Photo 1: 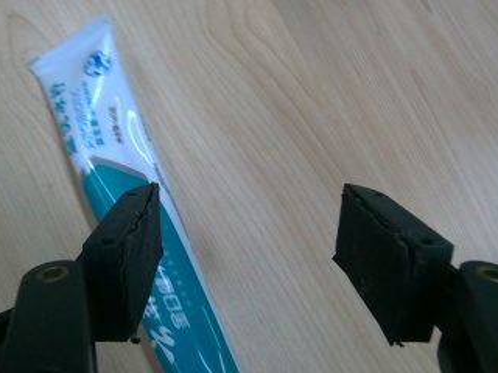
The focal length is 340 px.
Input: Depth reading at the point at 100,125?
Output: Its depth is about 14.2 centimeters.
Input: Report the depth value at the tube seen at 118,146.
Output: 14.6 centimeters.
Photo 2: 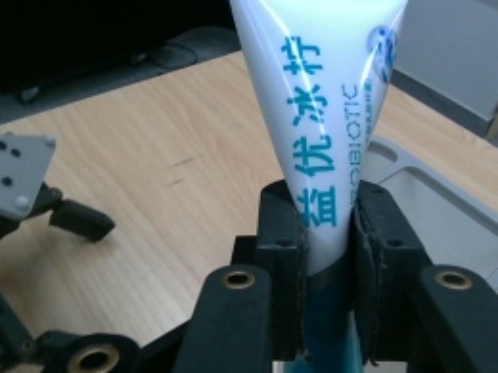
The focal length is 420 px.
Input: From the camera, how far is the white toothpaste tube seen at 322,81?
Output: It's about 8.5 centimeters away.
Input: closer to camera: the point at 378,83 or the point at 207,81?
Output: Looks like the point at 378,83.
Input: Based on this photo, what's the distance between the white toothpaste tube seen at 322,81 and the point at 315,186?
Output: About 2.2 centimeters.
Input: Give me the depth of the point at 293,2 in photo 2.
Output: It's 8.5 centimeters away.
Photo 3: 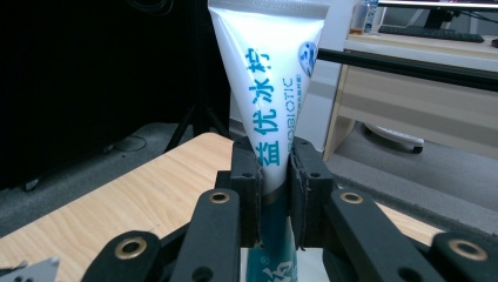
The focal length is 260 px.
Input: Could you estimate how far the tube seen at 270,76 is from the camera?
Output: Depth: 8.6 centimeters.
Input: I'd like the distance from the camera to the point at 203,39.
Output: It's roughly 130.2 centimeters from the lens.
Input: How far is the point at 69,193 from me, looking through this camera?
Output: I'd say 128.4 centimeters.
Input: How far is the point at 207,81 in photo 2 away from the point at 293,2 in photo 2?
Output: The distance is about 42.5 centimeters.
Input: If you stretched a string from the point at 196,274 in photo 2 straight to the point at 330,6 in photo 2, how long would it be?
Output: Approximately 25.5 centimeters.
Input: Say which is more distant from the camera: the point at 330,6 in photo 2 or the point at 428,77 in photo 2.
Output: The more distant is the point at 428,77 in photo 2.
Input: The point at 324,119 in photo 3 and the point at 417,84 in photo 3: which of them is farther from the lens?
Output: The point at 324,119 in photo 3 is further.
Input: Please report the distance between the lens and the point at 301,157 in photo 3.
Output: 8.9 centimeters, roughly.
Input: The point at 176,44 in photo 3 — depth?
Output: Its depth is about 149.1 centimeters.
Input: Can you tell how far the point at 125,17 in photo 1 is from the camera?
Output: 18.3 centimeters.
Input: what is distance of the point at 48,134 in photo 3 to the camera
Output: The camera is 119.2 centimeters from the point at 48,134 in photo 3.
